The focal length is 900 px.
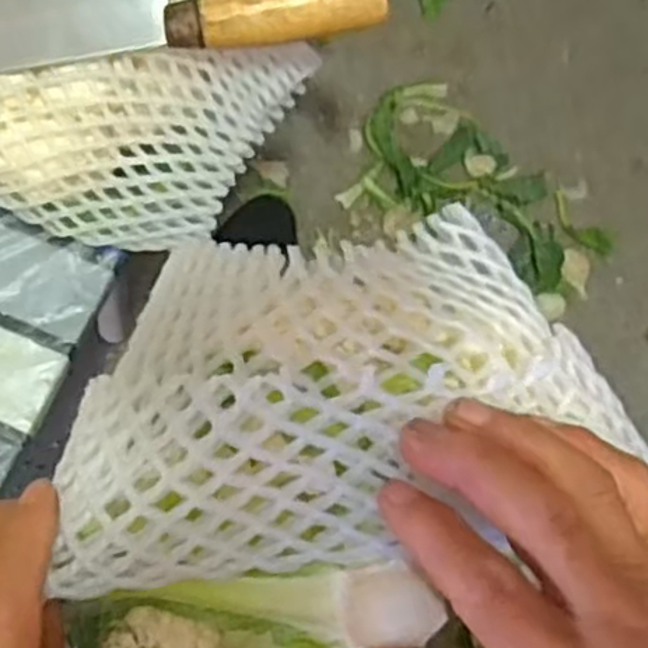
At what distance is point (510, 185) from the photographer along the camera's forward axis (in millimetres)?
1055

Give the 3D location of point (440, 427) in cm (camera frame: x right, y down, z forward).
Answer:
(3.6, 3.5, 30.3)

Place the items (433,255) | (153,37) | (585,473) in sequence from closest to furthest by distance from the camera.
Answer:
(585,473) → (433,255) → (153,37)

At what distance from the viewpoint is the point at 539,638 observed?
0.273m

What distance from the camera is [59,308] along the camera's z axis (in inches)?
19.09

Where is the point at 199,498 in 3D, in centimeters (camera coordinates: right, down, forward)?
(-4.3, 5.9, 29.7)

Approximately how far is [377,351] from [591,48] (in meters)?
0.974

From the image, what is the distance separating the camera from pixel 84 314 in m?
0.486

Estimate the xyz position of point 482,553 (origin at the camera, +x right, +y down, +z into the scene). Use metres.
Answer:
(0.046, 0.071, 0.282)

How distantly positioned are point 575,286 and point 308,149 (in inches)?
12.94

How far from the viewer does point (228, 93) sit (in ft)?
1.553

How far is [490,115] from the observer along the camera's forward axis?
1.126 meters

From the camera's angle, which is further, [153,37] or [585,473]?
[153,37]

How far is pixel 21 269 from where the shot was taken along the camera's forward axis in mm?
489

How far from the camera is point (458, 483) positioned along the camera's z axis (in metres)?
0.296

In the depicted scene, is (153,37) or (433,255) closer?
(433,255)

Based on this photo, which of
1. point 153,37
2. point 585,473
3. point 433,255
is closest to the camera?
point 585,473

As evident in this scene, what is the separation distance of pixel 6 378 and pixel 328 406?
236mm

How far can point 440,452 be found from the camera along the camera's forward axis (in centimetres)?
29.9

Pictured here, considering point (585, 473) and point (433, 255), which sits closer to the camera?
point (585, 473)

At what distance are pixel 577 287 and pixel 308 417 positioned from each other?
78.3cm

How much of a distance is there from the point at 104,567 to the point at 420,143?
2.772 ft

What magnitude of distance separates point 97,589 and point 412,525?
107mm
